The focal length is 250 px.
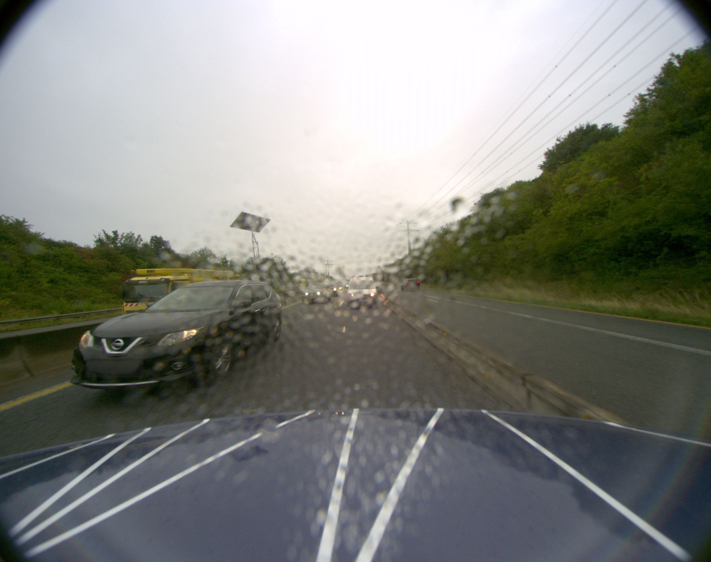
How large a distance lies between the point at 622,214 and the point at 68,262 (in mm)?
48289

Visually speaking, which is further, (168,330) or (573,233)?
(573,233)

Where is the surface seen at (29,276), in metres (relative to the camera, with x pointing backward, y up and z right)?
(-24.84, 0.71, -32.54)

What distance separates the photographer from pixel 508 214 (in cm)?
2384

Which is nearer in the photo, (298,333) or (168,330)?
(168,330)

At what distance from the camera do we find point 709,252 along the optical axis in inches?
374

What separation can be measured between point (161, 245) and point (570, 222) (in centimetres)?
5545

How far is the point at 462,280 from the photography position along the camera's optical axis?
94.8 feet

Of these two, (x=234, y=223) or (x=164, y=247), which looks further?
(x=164, y=247)

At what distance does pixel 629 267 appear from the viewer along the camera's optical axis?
11.7 meters

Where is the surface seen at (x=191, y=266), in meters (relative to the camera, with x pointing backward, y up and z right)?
(-50.22, 3.58, -33.34)

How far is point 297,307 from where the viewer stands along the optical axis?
1717cm

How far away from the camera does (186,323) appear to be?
13.5ft

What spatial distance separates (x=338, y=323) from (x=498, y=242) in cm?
2274

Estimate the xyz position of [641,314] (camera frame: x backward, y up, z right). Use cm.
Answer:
(-852, -104, 971)

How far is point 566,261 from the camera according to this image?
593 inches

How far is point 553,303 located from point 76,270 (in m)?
45.5

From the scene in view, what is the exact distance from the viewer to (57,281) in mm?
26323

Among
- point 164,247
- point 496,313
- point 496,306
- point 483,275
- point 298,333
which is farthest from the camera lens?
point 164,247

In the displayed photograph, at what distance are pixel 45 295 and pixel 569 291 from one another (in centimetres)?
4218

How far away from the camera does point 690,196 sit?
10562 millimetres

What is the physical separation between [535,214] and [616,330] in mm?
17990

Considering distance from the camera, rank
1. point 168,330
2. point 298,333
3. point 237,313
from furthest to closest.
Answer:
point 298,333 > point 237,313 > point 168,330
